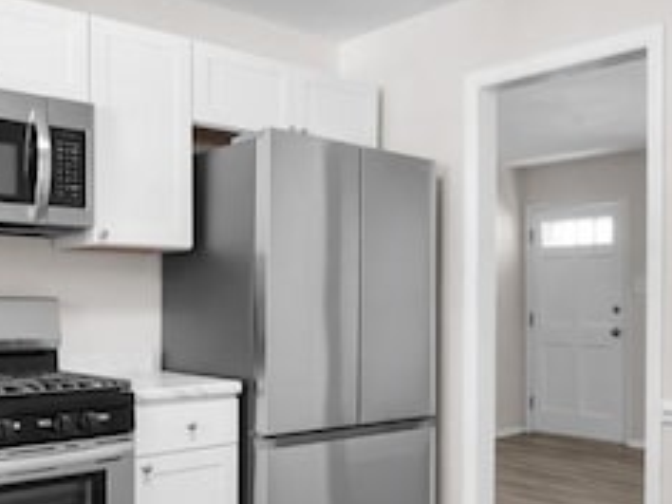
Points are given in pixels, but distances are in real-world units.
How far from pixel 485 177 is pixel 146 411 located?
177 centimetres

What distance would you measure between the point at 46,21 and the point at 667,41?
2.17 metres

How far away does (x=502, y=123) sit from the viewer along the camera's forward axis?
20.7 ft

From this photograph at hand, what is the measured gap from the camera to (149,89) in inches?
123

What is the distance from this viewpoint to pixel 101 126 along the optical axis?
9.79 ft

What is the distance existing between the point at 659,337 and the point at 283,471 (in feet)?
4.73

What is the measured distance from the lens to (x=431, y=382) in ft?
11.1

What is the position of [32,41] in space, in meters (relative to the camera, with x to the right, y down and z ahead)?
(-1.01, -0.69, 2.87)

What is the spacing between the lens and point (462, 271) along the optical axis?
11.6 feet

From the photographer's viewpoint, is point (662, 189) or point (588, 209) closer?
point (662, 189)

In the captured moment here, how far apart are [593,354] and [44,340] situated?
5525mm

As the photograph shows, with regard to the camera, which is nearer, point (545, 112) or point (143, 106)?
point (143, 106)

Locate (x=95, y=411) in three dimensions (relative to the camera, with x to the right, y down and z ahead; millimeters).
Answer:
(-740, 506, 2539)

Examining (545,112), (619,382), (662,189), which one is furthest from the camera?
(619,382)

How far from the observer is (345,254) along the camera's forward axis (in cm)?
312

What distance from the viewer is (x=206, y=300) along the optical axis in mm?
3156

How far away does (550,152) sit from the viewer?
7.36m

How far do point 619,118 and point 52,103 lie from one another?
4501 mm

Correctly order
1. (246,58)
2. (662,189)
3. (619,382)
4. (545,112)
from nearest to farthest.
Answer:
(662,189)
(246,58)
(545,112)
(619,382)

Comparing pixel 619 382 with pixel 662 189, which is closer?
pixel 662 189

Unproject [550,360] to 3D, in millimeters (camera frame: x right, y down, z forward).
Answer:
(2113, 1071, 7665)

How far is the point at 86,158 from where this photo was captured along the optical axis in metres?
2.87

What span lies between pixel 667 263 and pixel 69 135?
2.13m
